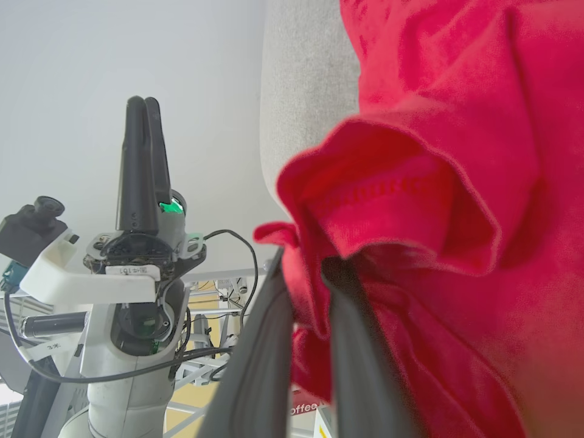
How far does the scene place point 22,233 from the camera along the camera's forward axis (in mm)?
204

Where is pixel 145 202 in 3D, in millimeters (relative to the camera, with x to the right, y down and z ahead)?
(-96, -11, 200)

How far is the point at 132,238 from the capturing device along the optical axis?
8.45 inches

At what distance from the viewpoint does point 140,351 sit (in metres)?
0.261

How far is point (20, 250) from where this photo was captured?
0.664 feet

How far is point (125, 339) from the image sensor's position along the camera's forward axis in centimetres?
25.5

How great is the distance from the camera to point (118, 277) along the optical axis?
0.629 feet

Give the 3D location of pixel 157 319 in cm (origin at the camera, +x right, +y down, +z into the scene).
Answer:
(-11.4, 8.5, 25.8)

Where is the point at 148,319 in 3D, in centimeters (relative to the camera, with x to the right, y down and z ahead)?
(-12.0, 8.4, 25.5)

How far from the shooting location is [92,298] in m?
0.199

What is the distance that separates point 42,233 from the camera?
0.211 m

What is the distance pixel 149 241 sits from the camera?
0.220 meters
